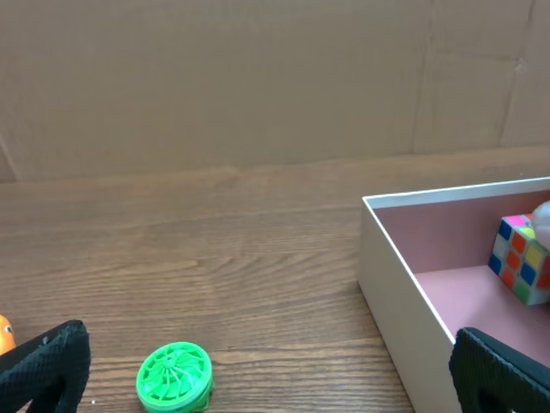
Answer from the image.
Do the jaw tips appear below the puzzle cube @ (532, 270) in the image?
Yes.
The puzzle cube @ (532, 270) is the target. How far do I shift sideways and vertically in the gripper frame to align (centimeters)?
Go 21.1 centimeters to the right and 10.5 centimeters down.
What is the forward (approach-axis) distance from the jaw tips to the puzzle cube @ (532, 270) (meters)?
0.176 meters from the fingertips.
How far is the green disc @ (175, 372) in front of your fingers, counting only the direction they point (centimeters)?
About 10.5 centimeters, forward only.
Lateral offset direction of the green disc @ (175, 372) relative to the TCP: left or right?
Hmm, left.
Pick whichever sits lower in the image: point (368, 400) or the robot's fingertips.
Point (368, 400) is lower in the image.
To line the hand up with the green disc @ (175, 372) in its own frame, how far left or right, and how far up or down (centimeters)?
Aligning the claw with the green disc @ (175, 372) in the gripper frame takes 6.5 centimeters to the left and 13.7 centimeters down.
